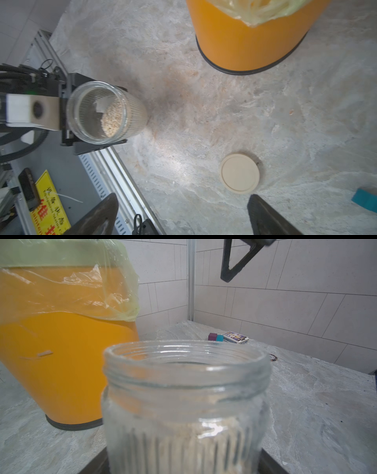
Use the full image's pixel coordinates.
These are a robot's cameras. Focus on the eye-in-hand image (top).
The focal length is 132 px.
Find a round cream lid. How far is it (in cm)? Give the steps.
Pixel: (239, 172)
Edges: (220, 173), (259, 173)
Size in pixels = 259 - 220 = 39 px
Real size ≈ 8.1 cm
Distance = focal length × real size / size in pixels = 132 × 8.1 / 39 = 27.4 cm
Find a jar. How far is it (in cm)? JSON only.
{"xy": [106, 114], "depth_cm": 21.5}
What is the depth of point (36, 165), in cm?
53.3
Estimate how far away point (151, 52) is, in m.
0.390
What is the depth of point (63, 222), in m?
0.469
